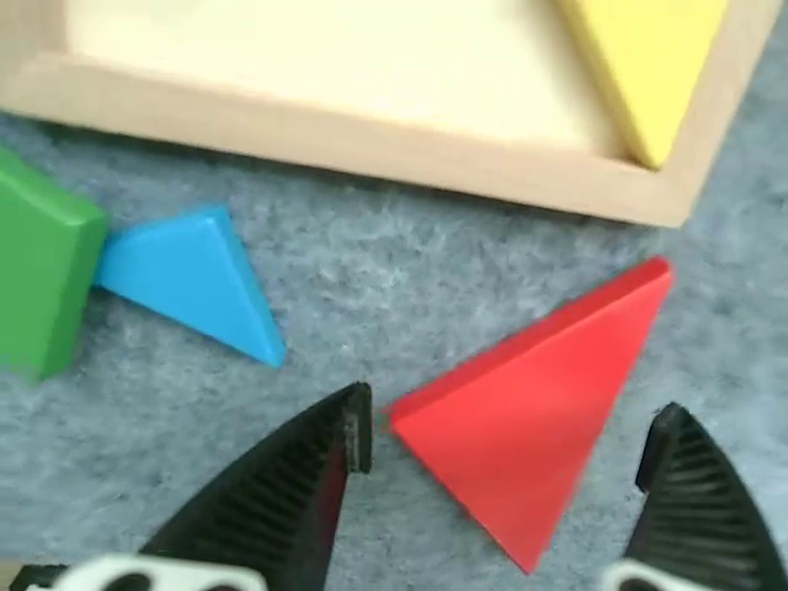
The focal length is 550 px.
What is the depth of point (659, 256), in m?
0.115
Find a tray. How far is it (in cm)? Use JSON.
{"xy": [369, 140], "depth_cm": 9.3}
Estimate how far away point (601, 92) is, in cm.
9.5
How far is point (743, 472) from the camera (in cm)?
14.6
